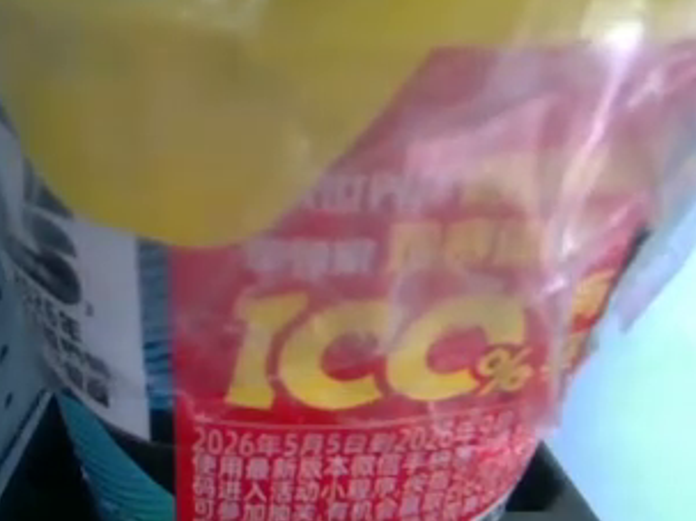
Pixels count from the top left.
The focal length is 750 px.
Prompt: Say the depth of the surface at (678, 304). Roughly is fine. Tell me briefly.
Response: The camera is 40cm from the surface at (678, 304).

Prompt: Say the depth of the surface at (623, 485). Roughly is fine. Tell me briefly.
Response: The camera is 29cm from the surface at (623, 485).

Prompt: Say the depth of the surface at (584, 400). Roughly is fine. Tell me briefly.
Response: The camera is 33cm from the surface at (584, 400).

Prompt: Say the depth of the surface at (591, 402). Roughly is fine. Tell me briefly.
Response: The camera is 33cm from the surface at (591, 402).

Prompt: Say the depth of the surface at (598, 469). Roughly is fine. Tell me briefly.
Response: The camera is 30cm from the surface at (598, 469).

